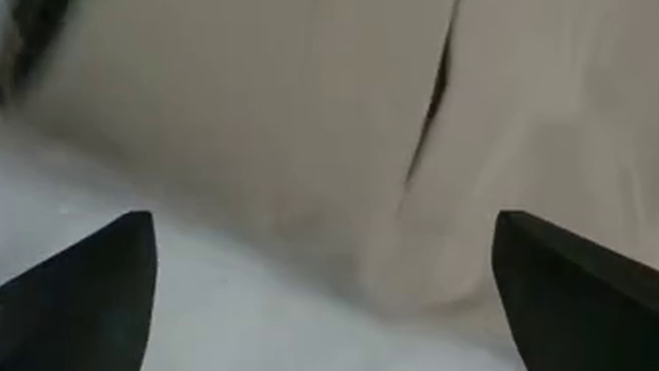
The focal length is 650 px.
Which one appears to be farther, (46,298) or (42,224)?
(42,224)

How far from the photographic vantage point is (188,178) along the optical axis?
0.142 metres

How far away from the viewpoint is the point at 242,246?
167 millimetres

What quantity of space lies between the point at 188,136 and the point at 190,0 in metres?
0.029

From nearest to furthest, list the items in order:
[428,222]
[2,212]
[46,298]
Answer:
[46,298], [2,212], [428,222]

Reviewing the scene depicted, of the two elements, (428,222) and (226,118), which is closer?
(226,118)

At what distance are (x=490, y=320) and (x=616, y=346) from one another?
177 millimetres

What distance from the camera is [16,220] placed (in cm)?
12.3

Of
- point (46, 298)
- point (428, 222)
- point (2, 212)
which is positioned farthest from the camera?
point (428, 222)

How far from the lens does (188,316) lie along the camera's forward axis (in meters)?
0.157

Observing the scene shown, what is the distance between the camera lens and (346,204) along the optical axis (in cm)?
17.3

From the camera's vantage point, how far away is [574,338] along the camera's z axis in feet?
0.290

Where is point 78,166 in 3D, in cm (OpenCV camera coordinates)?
(-5.3, -0.4, 13.1)

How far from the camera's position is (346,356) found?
203 millimetres

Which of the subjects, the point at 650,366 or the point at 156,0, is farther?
the point at 156,0

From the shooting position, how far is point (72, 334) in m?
0.071

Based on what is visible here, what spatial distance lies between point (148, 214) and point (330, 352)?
0.352ft

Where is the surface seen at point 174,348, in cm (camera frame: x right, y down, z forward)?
(-3.7, 3.9, 15.5)

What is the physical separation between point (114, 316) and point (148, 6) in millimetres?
66

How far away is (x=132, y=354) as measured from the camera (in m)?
0.093

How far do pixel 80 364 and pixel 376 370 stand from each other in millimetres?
151

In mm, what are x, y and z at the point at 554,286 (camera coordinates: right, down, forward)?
(30, 13, 91)

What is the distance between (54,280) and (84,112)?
0.054 metres
